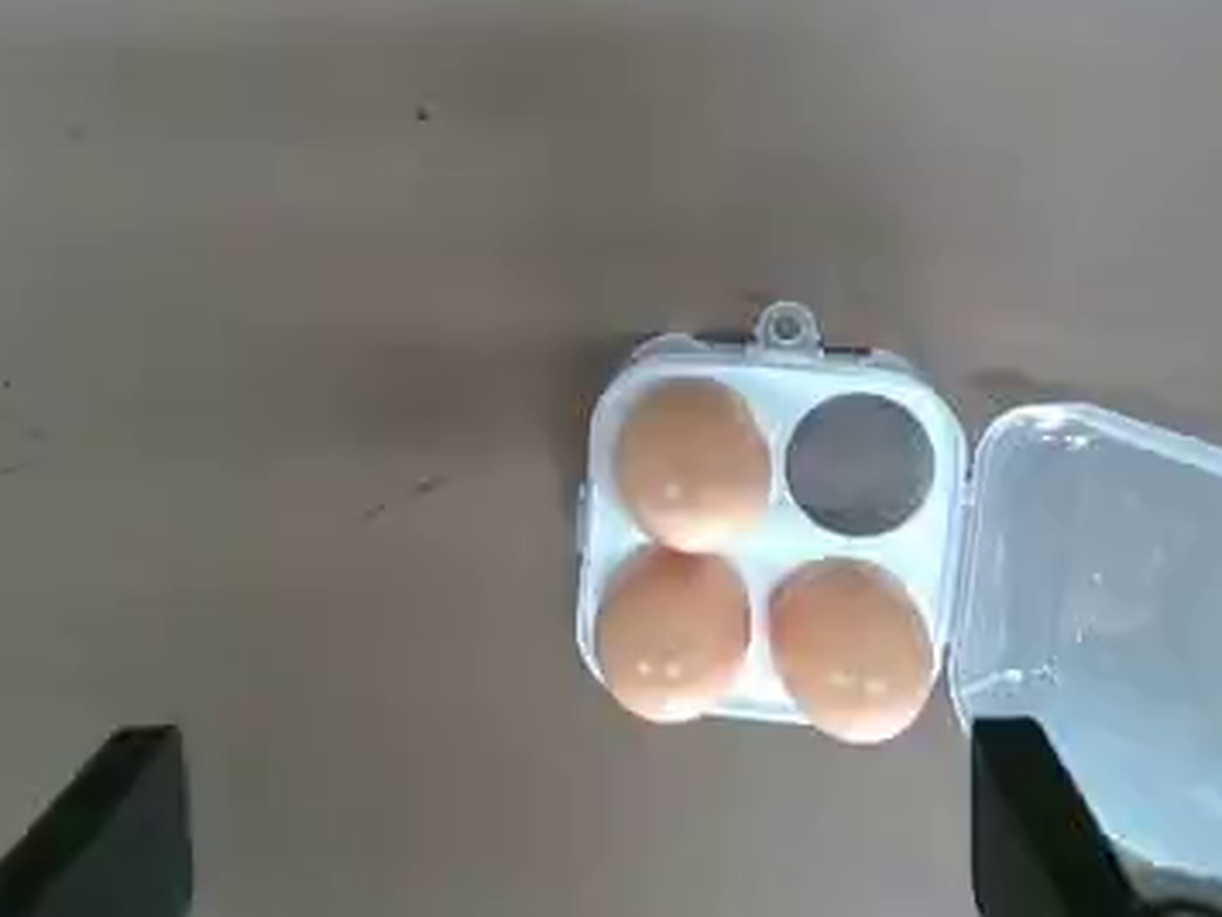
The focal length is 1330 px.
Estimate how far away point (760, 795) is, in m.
0.412
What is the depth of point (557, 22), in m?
0.377
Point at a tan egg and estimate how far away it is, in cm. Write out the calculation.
Pixel: (852, 654)
Edges: (830, 562), (874, 739)
Span in the image = sqrt((874 - 830)^2 + (739 - 562)^2) = 182 px
Real span: about 4.7 cm
Distance from the camera = focal length * real span / span in the image = 1330 * 4.7 / 182 = 34.3 cm
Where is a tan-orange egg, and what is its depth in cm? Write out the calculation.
Pixel: (695, 461)
Edges: (693, 379), (693, 551)
Span in the image = 551 - 379 = 172 px
Real span: about 4.5 cm
Distance from the camera = focal length * real span / span in the image = 1330 * 4.5 / 172 = 34.8 cm
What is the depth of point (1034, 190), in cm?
37.5
